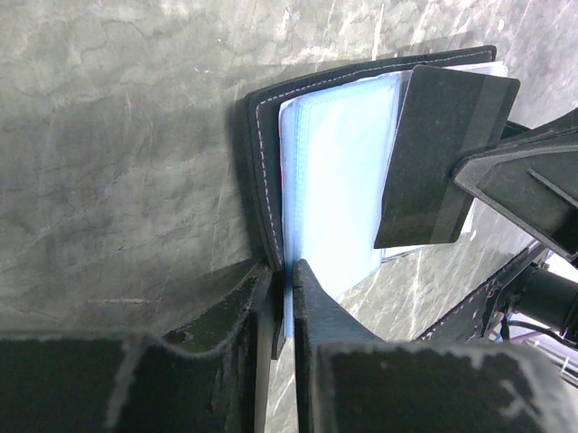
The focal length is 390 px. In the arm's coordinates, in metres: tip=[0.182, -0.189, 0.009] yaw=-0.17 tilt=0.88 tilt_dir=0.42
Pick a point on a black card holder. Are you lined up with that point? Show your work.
Black card holder: pixel (262, 101)
Spot straight below the gripper: (272, 258)
Error right in the image ≈ -0.012 m
Error up in the image ≈ 0.062 m
Image right, in the arm's axes = (cos(yaw), sin(yaw)) = (cos(-0.17), sin(-0.17)) = (0.986, -0.169)
Image up, in the arm's axes = (-sin(yaw), cos(yaw)) = (0.169, 0.986)
Move = error right × image right + error up × image up = -0.012 × (0.986, -0.169) + 0.062 × (0.169, 0.986) = (-0.001, 0.063) m
New position = tip + move = (0.182, -0.189) + (-0.001, 0.063) = (0.181, -0.126) m
Length of the move = √((-0.001)² + 0.063²) = 0.063 m
Lined up (within 0.02 m)? 0.063 ≥ 0.02, so no
